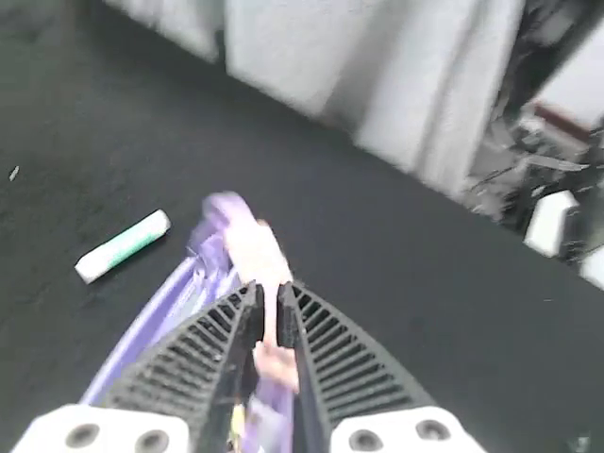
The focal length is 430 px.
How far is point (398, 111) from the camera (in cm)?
56.2
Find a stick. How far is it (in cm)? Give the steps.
Location: (124, 247)
Opposite edges: (79, 274), (167, 216)
Size in pixels = √((167 - 79)² + (274 - 216)²) = 105 px
Physical size ≈ 9.6 cm
Distance = focal length × physical size / size in pixels = 430 × 9.6 / 105 = 39.3 cm
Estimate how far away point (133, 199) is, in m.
0.449
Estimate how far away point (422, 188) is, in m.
0.498
